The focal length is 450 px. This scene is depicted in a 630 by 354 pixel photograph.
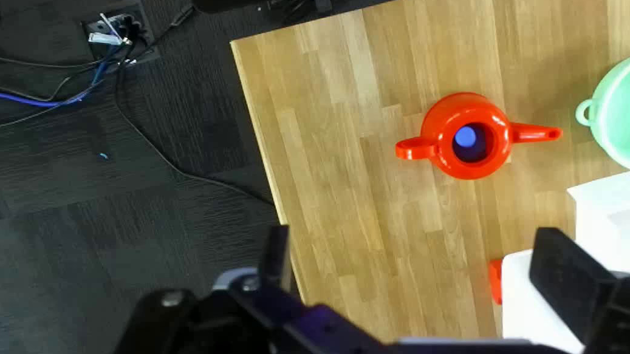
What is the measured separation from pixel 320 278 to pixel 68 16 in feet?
3.920

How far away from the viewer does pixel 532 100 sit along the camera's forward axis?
0.603 metres

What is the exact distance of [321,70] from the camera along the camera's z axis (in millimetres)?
614

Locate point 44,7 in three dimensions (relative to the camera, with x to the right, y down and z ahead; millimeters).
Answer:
(-811, -508, 1378)

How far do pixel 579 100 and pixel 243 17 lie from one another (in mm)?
996

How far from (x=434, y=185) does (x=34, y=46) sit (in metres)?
1.355

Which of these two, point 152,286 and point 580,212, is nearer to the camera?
point 580,212

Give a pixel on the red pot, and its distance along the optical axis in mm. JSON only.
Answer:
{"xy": [443, 135], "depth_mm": 536}

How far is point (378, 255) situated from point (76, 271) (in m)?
1.366

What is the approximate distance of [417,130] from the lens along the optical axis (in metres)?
0.626

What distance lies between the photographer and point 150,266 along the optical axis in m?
1.599

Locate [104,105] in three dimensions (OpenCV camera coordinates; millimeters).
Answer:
(-666, -227, 1445)

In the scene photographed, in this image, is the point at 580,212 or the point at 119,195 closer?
the point at 580,212

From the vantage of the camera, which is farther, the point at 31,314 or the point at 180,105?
the point at 31,314

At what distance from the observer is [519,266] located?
558 mm

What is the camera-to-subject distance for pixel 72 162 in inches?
59.50

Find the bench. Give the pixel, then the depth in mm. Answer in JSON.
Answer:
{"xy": [330, 149], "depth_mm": 644}

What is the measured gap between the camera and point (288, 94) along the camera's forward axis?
0.626m

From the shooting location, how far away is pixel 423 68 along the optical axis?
1.975ft
